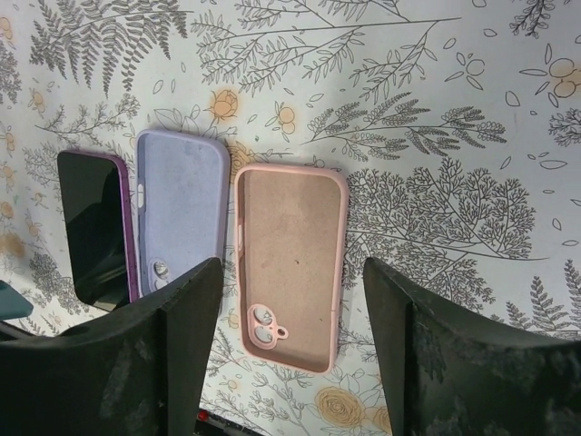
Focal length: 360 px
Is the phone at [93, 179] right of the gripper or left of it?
Easy: left.
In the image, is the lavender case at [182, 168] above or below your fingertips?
In the image, the lavender case at [182, 168] is above the fingertips.
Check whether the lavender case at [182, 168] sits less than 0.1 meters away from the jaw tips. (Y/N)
N
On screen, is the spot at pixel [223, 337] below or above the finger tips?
In the image, the spot at pixel [223, 337] is below the finger tips.
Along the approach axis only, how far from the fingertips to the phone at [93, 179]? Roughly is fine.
The phone at [93, 179] is 13 centimeters ahead.
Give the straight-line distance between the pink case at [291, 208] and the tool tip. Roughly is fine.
My estimate: 9 centimeters.
